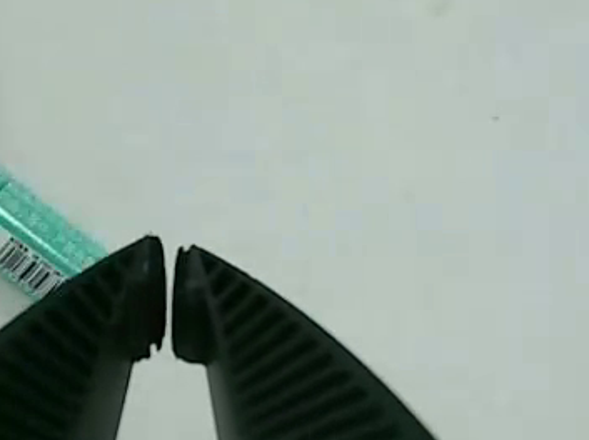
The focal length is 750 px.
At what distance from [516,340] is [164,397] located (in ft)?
0.389

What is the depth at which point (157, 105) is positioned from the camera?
0.210m

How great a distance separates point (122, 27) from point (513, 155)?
0.134 m

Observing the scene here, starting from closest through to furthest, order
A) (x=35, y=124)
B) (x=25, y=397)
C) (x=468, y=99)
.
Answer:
(x=25, y=397), (x=35, y=124), (x=468, y=99)

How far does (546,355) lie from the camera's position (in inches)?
10.38

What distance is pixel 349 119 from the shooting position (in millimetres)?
233

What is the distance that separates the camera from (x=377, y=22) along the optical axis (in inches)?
9.27

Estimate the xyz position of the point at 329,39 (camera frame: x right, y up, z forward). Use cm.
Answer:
(1.1, 5.5, 23.0)

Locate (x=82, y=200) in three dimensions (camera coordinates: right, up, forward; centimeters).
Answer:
(-5.8, 0.5, 20.2)

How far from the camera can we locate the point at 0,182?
0.629ft

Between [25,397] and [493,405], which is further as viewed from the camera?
[493,405]

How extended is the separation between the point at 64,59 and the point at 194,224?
59 millimetres

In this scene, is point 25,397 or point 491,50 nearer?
point 25,397

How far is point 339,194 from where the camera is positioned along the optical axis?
0.233m

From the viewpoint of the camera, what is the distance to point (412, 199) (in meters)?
0.242

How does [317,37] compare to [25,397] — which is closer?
[25,397]

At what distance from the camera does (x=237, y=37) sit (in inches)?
8.59

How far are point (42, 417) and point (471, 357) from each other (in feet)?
0.594

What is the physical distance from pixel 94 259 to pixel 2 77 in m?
0.055

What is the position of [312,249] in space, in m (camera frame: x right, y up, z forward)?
(0.005, -0.009, 0.230)

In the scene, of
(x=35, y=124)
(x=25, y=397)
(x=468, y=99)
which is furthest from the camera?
(x=468, y=99)

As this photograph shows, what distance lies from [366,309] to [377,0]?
0.315 ft

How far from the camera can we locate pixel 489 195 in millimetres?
253
